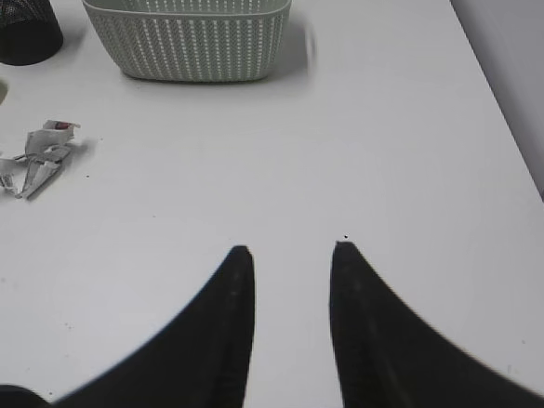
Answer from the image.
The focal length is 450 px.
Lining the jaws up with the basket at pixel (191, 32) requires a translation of 9.2 cm to the left and 2.6 cm up.
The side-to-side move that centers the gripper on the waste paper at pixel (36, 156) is 22.3 cm to the left.
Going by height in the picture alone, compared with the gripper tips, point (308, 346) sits lower.
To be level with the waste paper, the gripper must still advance 28.7 cm.
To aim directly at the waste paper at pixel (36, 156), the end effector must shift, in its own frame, down.
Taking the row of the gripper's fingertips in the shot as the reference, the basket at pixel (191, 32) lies above it.
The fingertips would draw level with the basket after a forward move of 36.3 cm.
